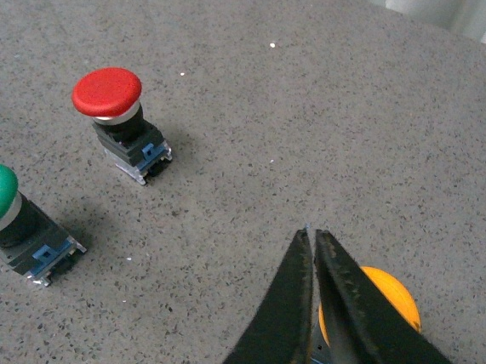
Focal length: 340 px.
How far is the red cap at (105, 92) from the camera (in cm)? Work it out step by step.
Actual size ~ 3.7 cm
Edge pixels: (72, 92), (140, 92)
Apparent size = 140 - 72 = 68 px
Distance = focal length * actual size / apparent size = 340 * 3.7 / 68 = 18.5 cm
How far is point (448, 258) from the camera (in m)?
0.220
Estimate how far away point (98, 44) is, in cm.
33.8
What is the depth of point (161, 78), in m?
0.312
